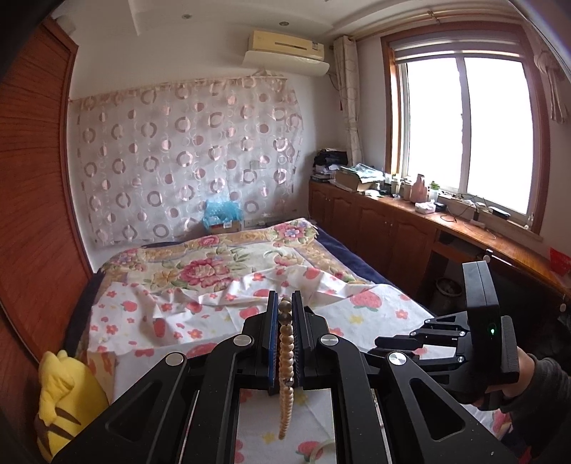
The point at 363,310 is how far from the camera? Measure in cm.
47 cm
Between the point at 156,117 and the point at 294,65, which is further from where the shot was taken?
the point at 294,65
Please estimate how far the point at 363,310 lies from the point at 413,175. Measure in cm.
185 cm
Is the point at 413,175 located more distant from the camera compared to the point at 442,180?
yes
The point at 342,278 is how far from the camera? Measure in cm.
105 cm
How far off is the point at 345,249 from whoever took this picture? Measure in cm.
133 cm
